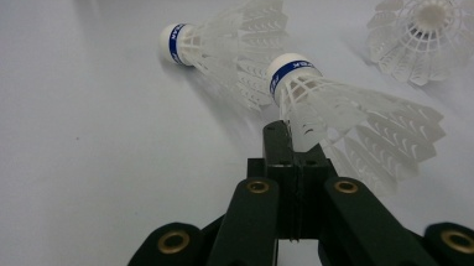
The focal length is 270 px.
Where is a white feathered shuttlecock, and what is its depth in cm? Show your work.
Pixel: (376, 130)
Edge pixels: (273, 98), (424, 159)
Size in pixels = sqrt((424 - 273)^2 + (159 - 98)^2) = 163 px
True size ≈ 7.1 cm
Depth = focal length * true size / size in pixels = 270 * 7.1 / 163 = 11.8 cm
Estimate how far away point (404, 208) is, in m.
0.133
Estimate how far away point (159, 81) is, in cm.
17.7
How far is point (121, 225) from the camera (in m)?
0.127
